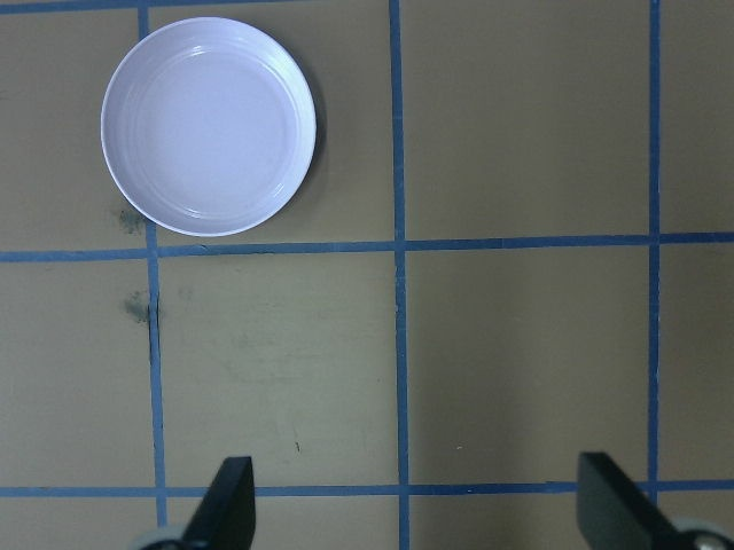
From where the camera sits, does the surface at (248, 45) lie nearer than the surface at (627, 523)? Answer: no
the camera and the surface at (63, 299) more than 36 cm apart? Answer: yes
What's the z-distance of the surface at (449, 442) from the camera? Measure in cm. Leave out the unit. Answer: 51.2
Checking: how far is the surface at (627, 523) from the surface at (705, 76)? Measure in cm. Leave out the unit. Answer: 51.3
